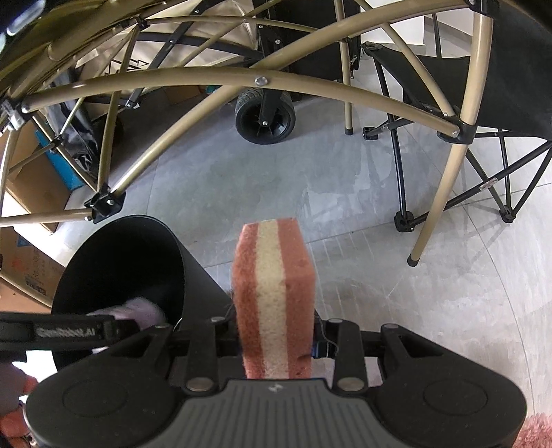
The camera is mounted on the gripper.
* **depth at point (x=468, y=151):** 31.8 centimeters.
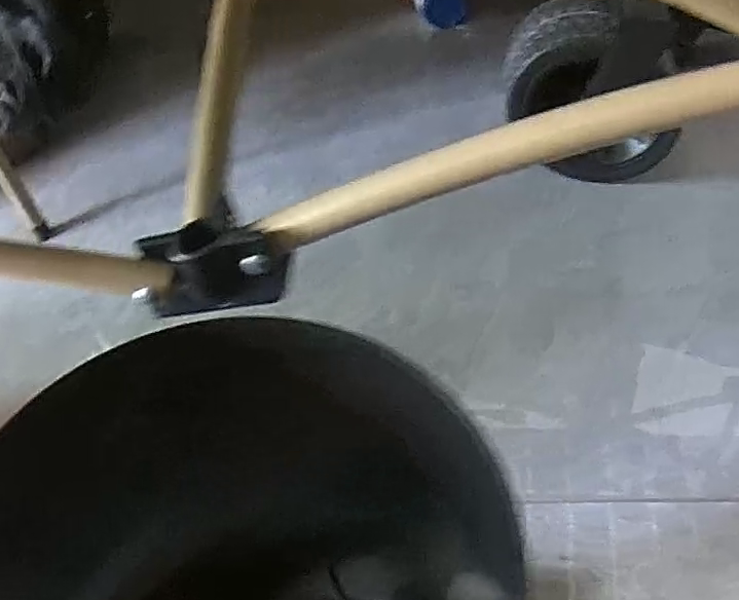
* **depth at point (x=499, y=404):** 57.6 centimeters.
